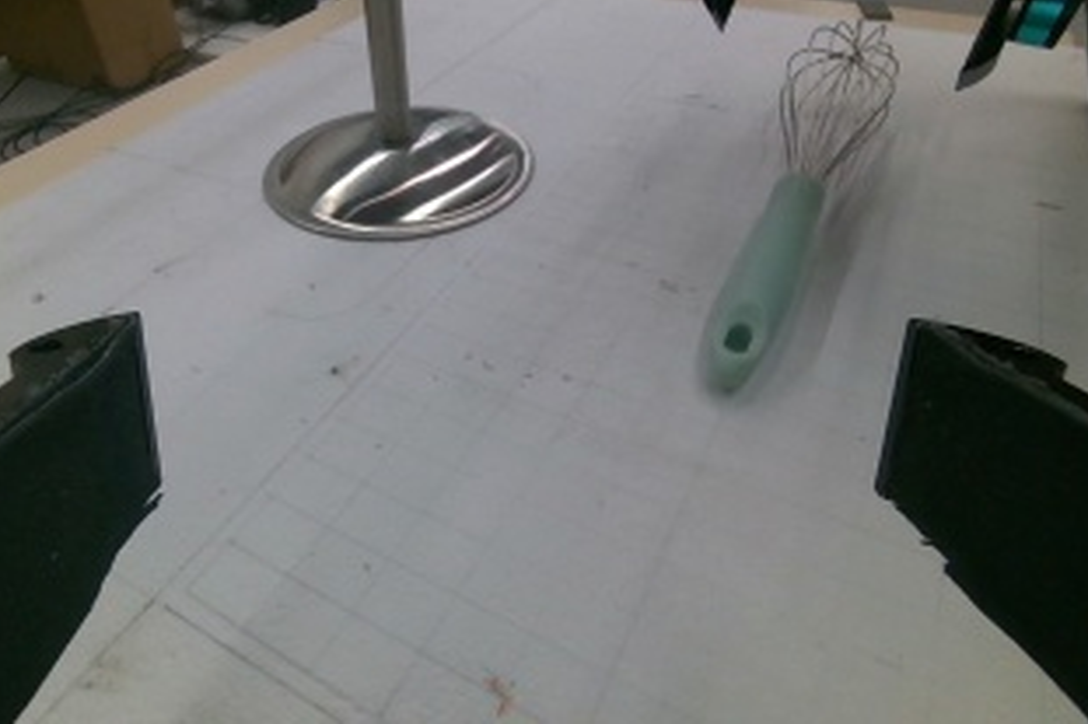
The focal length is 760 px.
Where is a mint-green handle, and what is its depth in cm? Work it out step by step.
Location: (757, 292)
Edges: (733, 266), (792, 296)
Span in the image = √((792 - 733)² + (296 - 266)²) = 66 px
True span ≈ 2.5 cm
Distance = focal length × true span / span in the image = 760 × 2.5 / 66 = 28.8 cm
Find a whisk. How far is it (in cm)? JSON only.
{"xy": [844, 68], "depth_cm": 50.4}
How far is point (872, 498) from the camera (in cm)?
23.8
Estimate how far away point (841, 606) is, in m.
0.211
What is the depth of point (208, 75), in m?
0.553
